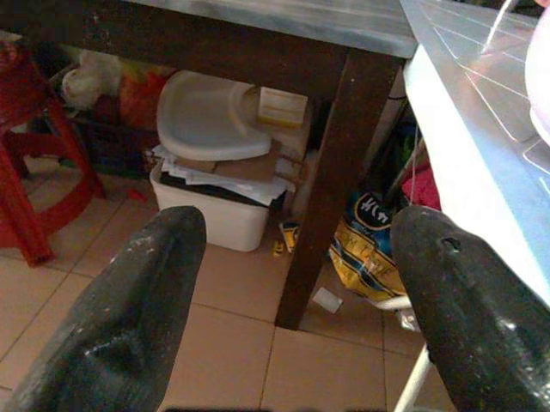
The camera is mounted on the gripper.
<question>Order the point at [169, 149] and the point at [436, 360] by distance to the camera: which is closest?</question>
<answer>the point at [436, 360]</answer>
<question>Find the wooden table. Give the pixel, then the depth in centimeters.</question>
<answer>[326, 171], 50.8 centimetres</answer>
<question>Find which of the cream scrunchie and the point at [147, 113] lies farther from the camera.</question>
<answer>I can't find the cream scrunchie in this picture.</answer>
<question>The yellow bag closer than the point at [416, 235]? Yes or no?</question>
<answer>no</answer>
